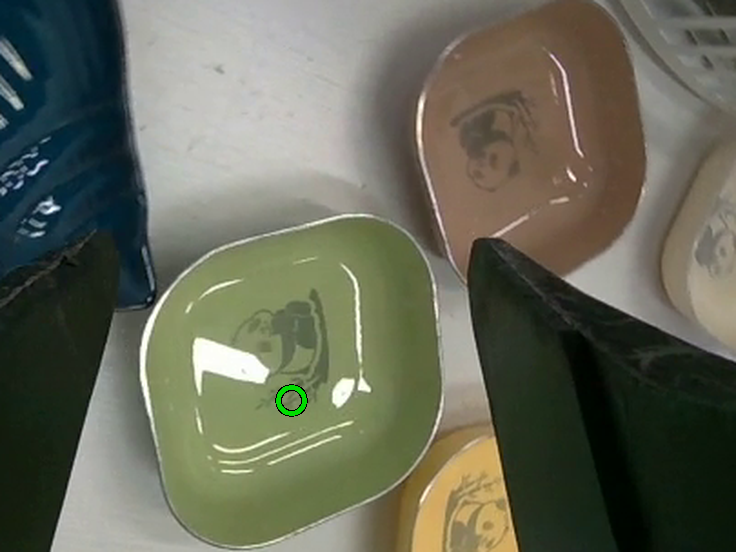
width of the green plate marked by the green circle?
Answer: Around 14 centimeters.
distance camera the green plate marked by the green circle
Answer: Around 36 centimeters.
